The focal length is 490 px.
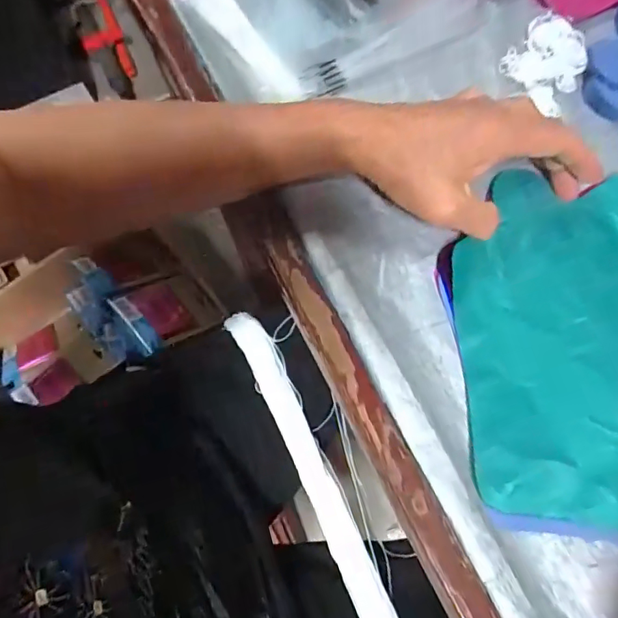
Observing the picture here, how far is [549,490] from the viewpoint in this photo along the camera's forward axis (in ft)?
0.930

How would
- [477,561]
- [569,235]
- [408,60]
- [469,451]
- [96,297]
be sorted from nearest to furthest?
[477,561] < [469,451] < [569,235] < [408,60] < [96,297]

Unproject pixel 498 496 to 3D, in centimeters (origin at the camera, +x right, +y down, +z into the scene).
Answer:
(10.9, 10.8, 28.0)

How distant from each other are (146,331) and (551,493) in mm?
595

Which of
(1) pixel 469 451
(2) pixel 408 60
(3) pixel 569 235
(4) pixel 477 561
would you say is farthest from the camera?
(2) pixel 408 60

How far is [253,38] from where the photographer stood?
0.407 meters

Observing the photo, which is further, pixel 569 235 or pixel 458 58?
pixel 458 58

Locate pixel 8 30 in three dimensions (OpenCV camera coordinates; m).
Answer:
(-0.631, -0.585, 1.042)

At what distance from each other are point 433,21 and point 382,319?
251mm

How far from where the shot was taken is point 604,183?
13.34 inches

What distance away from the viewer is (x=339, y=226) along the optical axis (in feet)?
1.103

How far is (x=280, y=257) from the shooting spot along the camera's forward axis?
0.307 meters

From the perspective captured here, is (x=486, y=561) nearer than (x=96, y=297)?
Yes

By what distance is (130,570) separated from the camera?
27.5 cm

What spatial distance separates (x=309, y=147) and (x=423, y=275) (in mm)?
112

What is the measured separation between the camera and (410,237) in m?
0.337

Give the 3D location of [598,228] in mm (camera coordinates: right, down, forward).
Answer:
(197, -55, 332)

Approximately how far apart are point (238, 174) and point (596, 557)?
30.2 cm

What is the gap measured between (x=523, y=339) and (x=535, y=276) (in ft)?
0.147

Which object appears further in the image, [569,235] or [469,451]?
[569,235]

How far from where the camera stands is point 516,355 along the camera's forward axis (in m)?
0.313

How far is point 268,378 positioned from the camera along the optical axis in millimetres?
459
